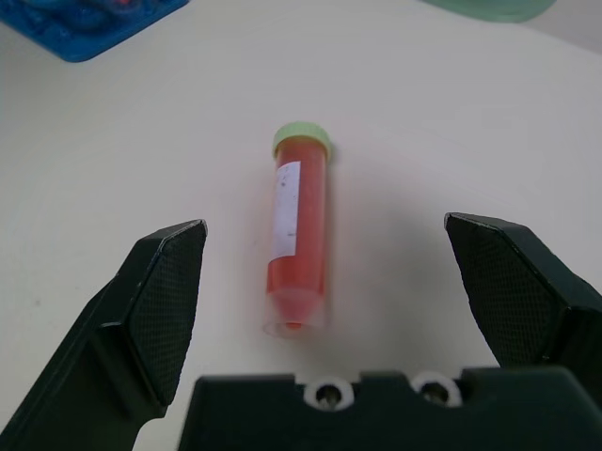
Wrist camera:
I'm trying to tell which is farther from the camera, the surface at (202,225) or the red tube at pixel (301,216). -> the red tube at pixel (301,216)
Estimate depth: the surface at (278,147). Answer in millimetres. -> 197 millimeters
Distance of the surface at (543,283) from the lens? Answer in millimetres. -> 65 millimeters
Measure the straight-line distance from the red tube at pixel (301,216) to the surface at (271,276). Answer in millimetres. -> 31 millimeters
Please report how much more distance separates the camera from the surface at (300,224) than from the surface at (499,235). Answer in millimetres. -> 90 millimeters
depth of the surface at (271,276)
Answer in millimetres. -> 160 millimeters
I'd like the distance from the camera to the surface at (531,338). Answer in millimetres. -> 67 millimeters
